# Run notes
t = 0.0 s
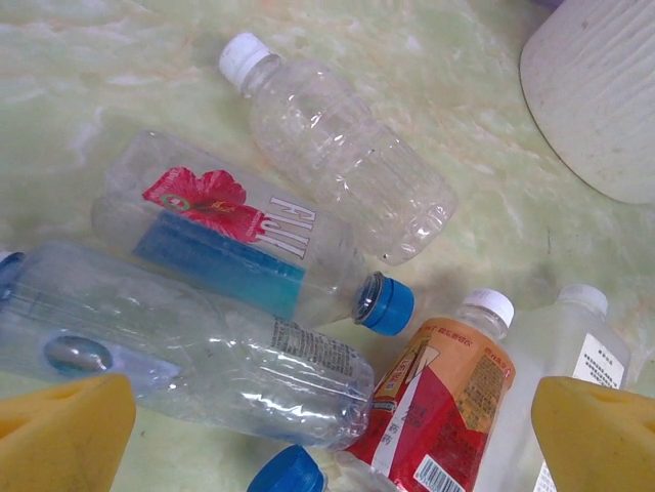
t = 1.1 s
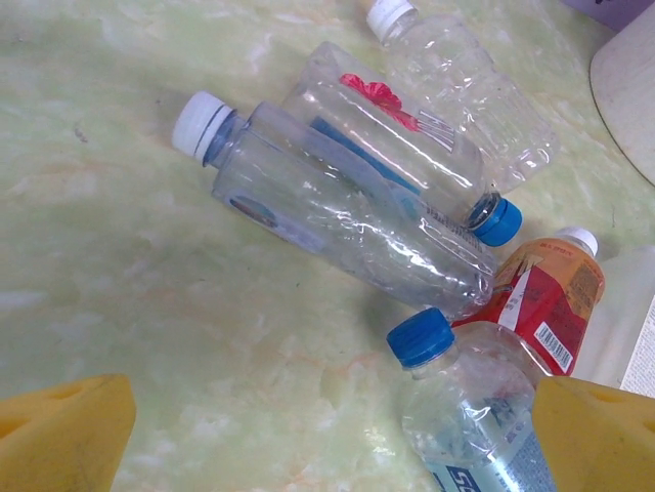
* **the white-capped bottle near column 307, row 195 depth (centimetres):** 18.6
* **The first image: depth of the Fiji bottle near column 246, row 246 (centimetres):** 17.9
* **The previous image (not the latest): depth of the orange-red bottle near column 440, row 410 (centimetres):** 18.5
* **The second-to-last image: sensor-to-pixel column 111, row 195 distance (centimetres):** 17.6
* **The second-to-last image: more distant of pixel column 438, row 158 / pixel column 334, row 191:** pixel column 438, row 158
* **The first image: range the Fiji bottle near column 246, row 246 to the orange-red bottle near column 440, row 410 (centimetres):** 11.7
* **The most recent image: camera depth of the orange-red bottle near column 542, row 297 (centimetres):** 21.6
